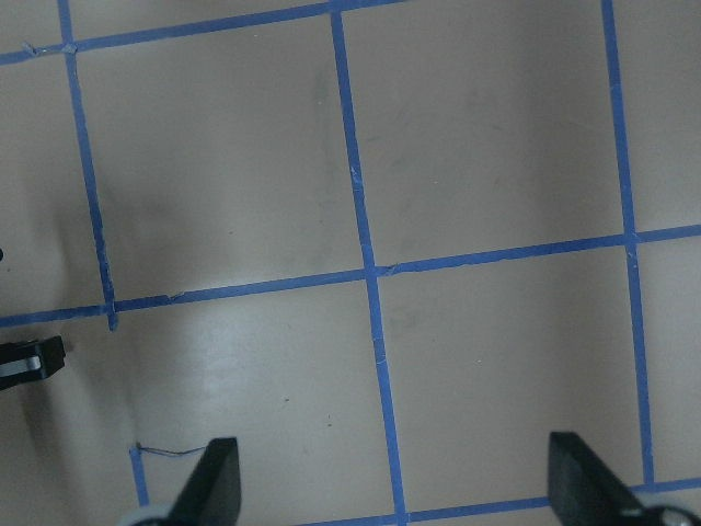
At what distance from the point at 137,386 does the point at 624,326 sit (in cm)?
46.1

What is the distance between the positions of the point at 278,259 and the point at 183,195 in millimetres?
105

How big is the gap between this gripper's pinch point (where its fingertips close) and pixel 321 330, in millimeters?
320

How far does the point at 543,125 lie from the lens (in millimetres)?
457

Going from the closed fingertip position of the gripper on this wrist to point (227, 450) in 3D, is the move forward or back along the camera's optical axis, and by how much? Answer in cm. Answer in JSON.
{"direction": "back", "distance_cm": 2.5}

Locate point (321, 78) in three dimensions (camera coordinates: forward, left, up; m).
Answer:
(0.458, 0.028, 0.166)

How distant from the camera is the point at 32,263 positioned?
479mm

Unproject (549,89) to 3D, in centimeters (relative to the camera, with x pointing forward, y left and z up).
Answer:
(45.4, -17.5, 15.5)

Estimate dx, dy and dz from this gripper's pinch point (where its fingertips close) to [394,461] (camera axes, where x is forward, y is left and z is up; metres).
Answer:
(0.327, -0.028, -0.132)

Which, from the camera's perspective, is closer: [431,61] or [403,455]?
[431,61]

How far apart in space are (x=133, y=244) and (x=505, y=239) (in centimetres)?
34.5

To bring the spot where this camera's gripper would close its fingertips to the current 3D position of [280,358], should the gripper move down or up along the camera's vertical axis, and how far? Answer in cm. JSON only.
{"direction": "down", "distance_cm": 3.3}

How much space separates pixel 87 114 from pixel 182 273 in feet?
0.55

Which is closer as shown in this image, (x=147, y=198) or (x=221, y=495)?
(x=221, y=495)

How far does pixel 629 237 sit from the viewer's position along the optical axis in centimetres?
46.3

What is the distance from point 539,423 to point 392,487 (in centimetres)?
15.2

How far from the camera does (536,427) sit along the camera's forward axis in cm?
48.1

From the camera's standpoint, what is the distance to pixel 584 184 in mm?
460

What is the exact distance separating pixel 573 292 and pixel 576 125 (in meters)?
0.15

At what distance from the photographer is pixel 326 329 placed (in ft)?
1.57

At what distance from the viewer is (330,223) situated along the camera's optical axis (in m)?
0.47

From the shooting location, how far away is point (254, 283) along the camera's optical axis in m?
0.47

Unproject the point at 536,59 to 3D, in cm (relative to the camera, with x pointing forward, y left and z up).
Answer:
(45.2, -16.3, 18.1)

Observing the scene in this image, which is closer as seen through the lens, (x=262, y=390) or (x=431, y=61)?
(x=431, y=61)

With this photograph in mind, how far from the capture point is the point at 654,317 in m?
0.47
